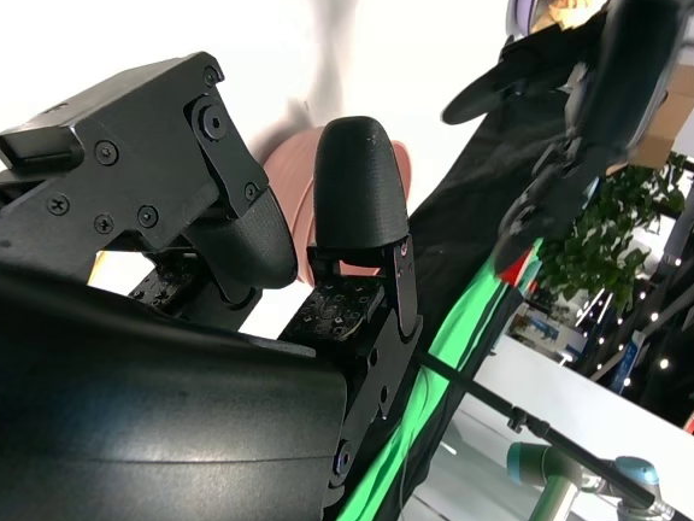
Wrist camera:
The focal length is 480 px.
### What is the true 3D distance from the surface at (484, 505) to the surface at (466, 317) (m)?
0.924 m

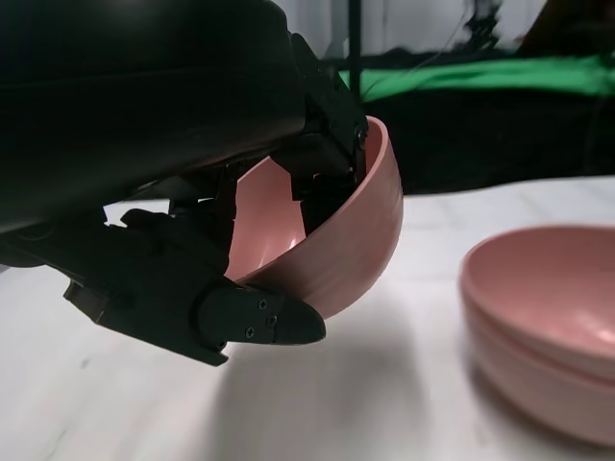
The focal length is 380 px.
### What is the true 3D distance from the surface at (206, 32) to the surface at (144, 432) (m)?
0.190 m

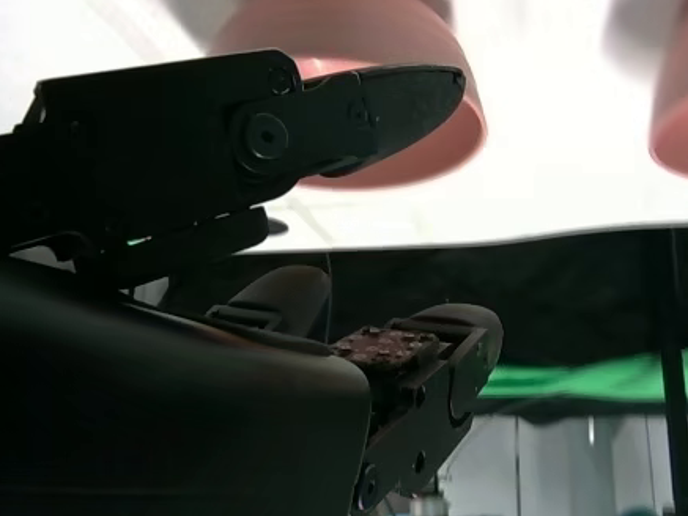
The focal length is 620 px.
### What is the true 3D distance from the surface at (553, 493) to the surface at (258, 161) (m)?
1.757 m

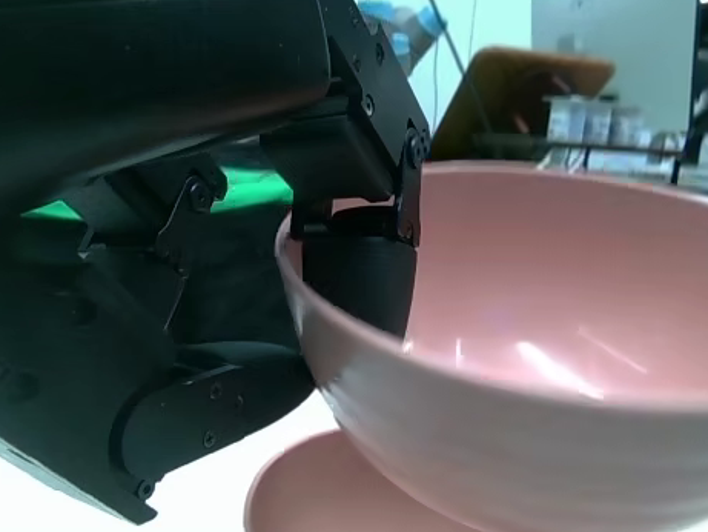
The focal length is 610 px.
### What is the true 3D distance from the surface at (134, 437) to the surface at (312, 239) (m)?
0.059 m

